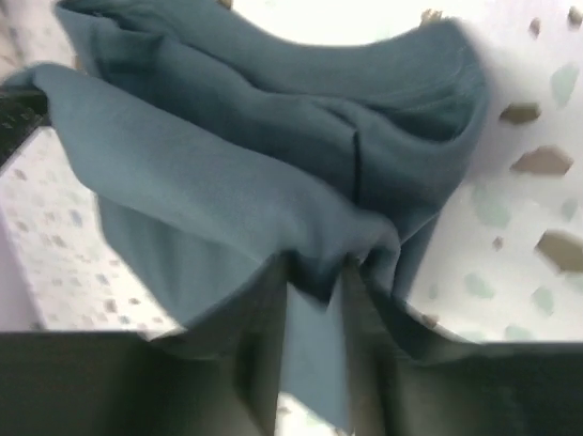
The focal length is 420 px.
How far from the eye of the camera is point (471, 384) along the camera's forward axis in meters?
0.034

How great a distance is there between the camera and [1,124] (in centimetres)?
22.7

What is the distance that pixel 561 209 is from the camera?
0.509ft

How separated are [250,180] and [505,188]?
0.337ft

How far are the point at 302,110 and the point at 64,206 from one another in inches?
14.62

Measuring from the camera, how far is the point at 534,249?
167 mm

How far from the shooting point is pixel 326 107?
0.630ft

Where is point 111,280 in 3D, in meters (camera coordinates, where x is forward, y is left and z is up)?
(0.464, 0.193, -0.067)

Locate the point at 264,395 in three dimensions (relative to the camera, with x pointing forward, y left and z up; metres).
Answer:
(0.089, 0.006, -0.038)

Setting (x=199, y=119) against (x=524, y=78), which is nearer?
(x=524, y=78)

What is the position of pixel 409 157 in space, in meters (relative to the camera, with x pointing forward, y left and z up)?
(0.170, -0.048, 0.025)

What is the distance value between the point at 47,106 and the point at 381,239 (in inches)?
7.54

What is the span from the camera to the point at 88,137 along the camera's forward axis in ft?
0.686

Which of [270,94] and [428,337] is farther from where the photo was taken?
[270,94]

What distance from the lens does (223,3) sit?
222 millimetres

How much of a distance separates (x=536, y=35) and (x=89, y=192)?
394 millimetres

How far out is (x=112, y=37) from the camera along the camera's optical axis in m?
0.247

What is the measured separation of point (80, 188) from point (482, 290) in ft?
1.256

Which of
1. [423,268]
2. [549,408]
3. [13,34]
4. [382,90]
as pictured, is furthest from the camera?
[13,34]

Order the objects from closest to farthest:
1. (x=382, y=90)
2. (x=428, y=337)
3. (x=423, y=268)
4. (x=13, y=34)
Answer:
(x=428, y=337)
(x=382, y=90)
(x=423, y=268)
(x=13, y=34)

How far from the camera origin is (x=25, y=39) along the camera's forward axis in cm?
37.9

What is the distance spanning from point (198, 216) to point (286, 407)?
226 mm

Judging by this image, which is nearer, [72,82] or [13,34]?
[72,82]
